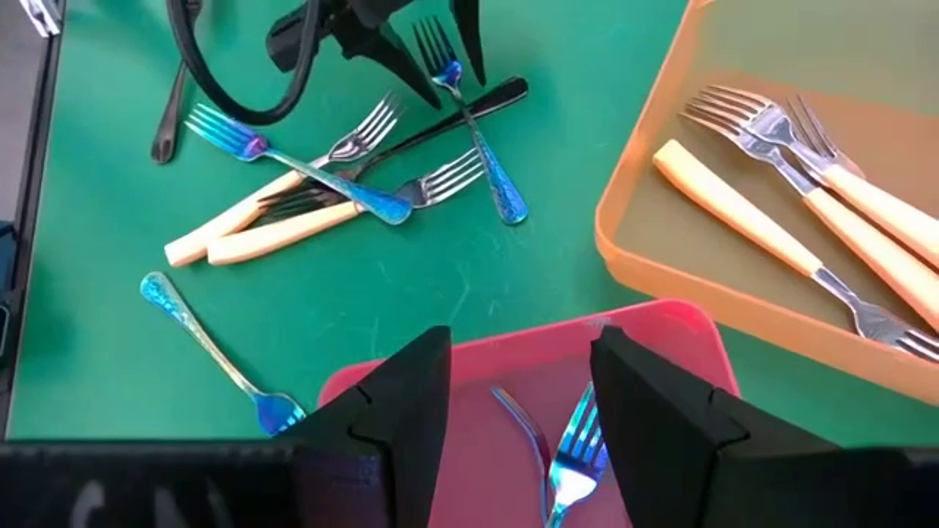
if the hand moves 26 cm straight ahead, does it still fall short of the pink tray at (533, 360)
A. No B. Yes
A
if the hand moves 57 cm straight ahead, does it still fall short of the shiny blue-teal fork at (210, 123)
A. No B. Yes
A
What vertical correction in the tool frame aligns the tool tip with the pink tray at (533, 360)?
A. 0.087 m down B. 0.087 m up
A
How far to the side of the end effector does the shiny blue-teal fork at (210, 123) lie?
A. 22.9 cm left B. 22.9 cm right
A
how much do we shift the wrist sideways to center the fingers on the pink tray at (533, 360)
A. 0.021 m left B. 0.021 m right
B
